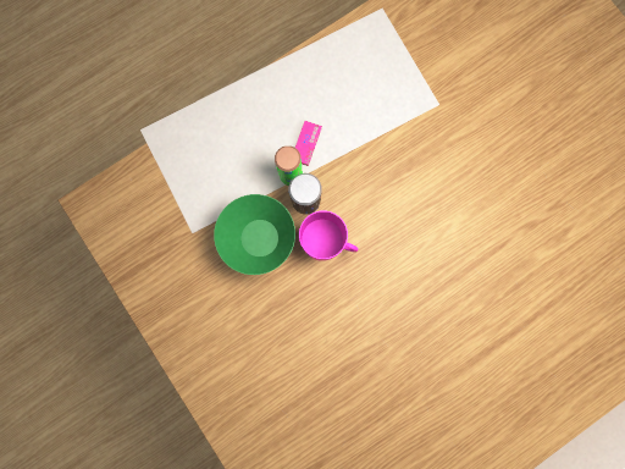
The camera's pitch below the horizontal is 84°.
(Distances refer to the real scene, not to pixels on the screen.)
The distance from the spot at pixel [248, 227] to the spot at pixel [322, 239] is 17 cm.
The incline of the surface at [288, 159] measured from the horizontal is 0°.
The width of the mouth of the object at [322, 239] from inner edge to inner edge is 9 cm.
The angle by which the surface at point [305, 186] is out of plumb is 90°.
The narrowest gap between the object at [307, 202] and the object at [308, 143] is 5 cm.
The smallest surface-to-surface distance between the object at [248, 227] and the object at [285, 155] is 5 cm.
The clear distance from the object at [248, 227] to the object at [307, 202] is 2 cm.
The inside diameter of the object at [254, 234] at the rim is 17 cm.
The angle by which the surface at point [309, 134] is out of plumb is 89°.
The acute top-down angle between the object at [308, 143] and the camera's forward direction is 20°.
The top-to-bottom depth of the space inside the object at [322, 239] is 10 cm.
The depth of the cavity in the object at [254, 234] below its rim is 8 cm.
